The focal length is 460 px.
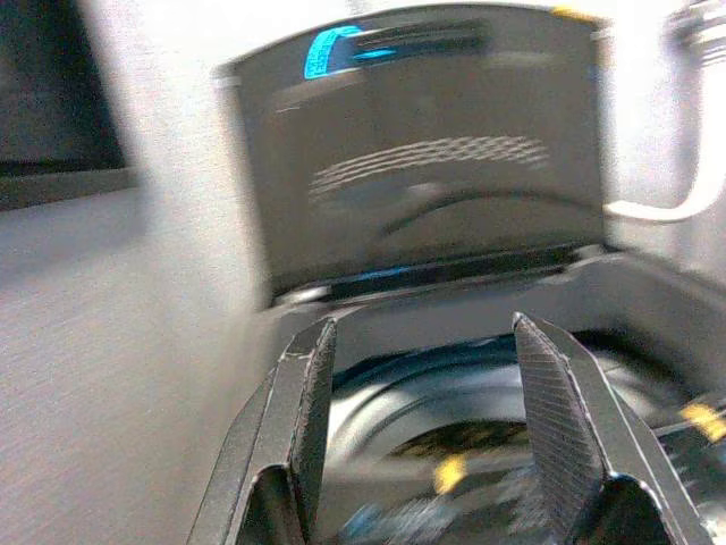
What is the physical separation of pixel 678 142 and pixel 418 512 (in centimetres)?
76.4

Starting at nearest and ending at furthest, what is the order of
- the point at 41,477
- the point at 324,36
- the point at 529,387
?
1. the point at 529,387
2. the point at 41,477
3. the point at 324,36

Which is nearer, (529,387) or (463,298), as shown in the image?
(529,387)

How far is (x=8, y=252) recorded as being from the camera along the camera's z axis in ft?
1.271

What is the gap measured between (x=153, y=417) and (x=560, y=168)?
598mm

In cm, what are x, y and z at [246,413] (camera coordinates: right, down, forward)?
(-2.0, 2.4, 7.6)

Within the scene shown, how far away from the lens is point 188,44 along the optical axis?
0.613m

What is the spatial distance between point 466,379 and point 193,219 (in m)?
0.446

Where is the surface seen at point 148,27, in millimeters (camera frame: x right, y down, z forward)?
(-287, -320, 603)

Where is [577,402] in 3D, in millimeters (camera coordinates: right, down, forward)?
(35, 21, 75)

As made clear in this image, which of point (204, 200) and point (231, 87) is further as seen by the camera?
point (204, 200)

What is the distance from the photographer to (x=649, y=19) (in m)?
0.668

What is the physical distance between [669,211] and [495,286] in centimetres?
25.2

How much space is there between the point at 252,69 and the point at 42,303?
1.028ft

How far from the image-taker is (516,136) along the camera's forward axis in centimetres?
54.5

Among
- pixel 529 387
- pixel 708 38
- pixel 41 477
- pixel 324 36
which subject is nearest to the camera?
pixel 529 387

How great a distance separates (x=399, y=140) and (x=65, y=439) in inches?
17.77

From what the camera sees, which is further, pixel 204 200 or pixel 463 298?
pixel 204 200

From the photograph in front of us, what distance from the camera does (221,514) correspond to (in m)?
0.062

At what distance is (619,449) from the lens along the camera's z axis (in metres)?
0.067

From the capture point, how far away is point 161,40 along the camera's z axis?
60.9 cm

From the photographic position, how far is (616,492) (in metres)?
0.066

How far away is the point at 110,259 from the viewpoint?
563 millimetres
